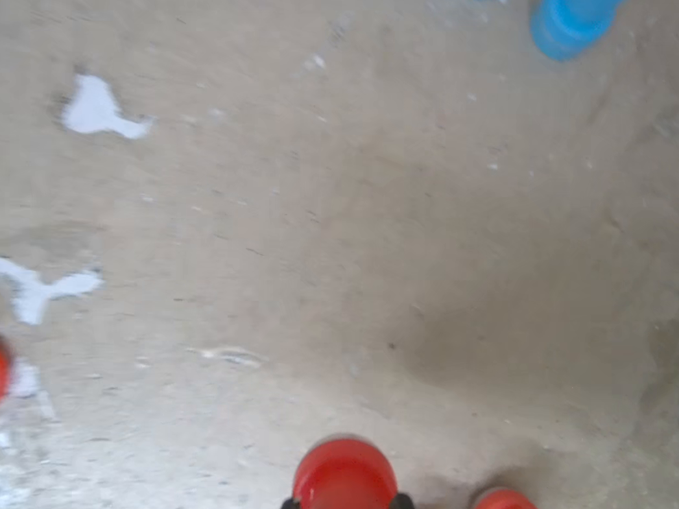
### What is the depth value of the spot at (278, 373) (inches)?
6.5 inches

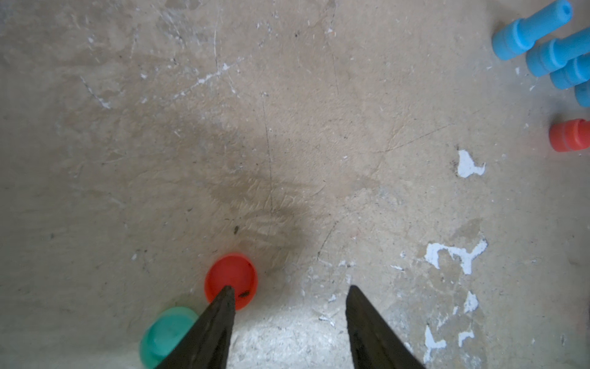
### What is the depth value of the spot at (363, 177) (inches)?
5.5 inches

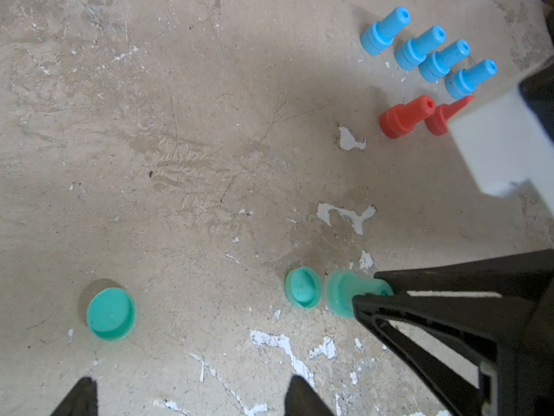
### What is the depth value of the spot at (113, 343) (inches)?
6.6 inches

